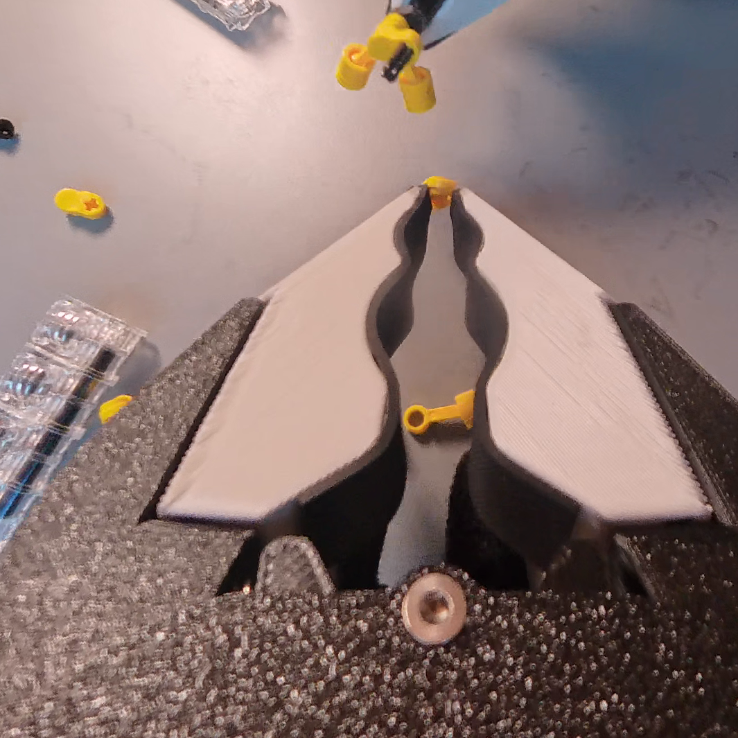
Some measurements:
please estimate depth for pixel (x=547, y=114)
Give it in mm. 176 mm
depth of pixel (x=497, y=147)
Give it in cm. 17.7 cm
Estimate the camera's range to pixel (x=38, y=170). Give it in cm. 20.7 cm
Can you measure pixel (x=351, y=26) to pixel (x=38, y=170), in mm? 125 mm
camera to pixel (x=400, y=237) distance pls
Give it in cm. 11.2 cm
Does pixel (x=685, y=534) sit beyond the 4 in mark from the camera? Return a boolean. false
